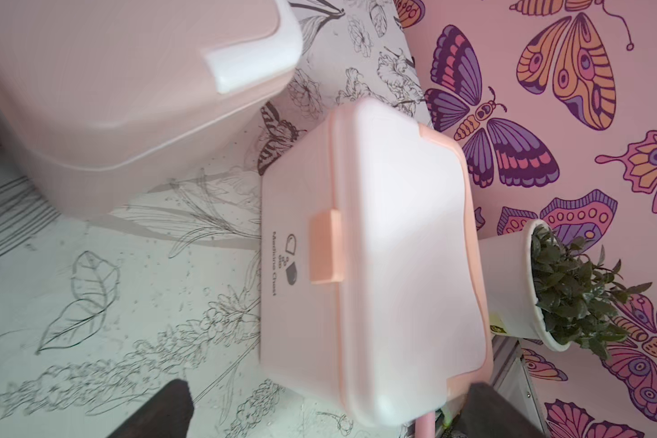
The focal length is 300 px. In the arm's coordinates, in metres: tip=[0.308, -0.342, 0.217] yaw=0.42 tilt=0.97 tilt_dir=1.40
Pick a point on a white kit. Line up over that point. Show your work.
White kit: pixel (403, 266)
Going straight down, the gripper lands at: (174, 352)
Gap right in the picture ≈ 0.105 m
Gap up in the picture ≈ 0.056 m
Picture right, in the arm's axes = (cos(yaw), sin(yaw)) = (cos(0.42), sin(0.42)) = (0.913, 0.408)
Picture up, in the arm's axes = (-sin(yaw), cos(yaw)) = (-0.408, 0.913)
Move = gap right · picture right + gap up · picture up = 0.105 · (0.913, 0.408) + 0.056 · (-0.408, 0.913) = (0.073, 0.094) m
Goal = tip + move = (0.308, -0.342) + (0.073, 0.094) = (0.381, -0.248) m
Length of the move = √(0.073² + 0.094²) = 0.119 m
Lined up already (within 0.02 m)? 0.119 ≥ 0.02, so no
